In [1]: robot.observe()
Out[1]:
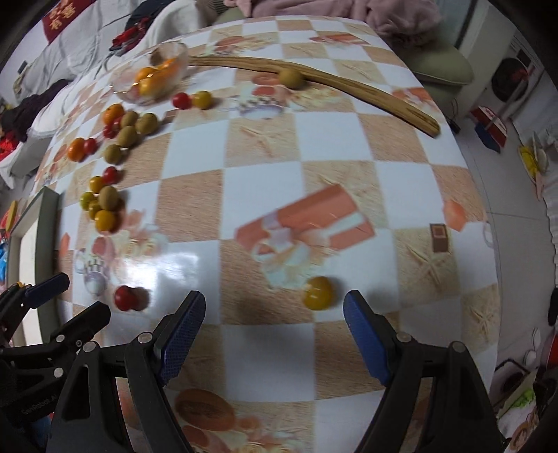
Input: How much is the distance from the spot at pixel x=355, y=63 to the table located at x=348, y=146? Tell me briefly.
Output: Close to 17.3 centimeters.
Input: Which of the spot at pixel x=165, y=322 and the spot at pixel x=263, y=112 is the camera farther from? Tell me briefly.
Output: The spot at pixel x=263, y=112 is further.
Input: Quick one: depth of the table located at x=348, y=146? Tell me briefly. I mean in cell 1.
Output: Looks like 17.2 centimeters.
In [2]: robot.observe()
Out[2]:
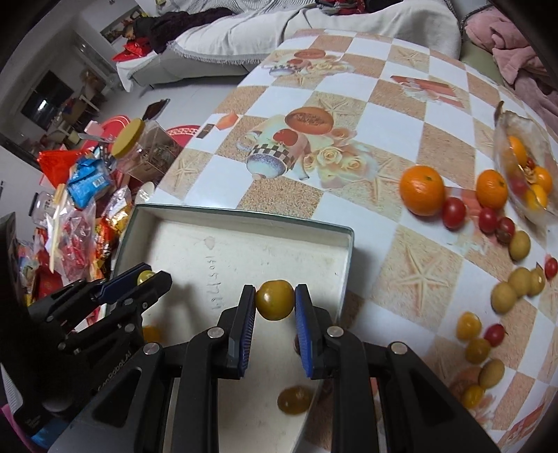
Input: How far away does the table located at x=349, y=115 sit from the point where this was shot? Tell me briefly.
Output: That's 18.7 centimeters.
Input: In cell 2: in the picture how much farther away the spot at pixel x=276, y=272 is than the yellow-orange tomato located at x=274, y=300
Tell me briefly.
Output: 5.0 centimeters farther.
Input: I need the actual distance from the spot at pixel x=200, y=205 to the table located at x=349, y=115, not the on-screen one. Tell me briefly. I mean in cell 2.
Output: Around 18.0 centimeters, point to point.
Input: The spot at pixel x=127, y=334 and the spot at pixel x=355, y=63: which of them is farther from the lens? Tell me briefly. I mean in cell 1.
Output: The spot at pixel x=355, y=63, by depth.
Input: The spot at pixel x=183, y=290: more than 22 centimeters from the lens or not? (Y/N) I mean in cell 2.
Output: N
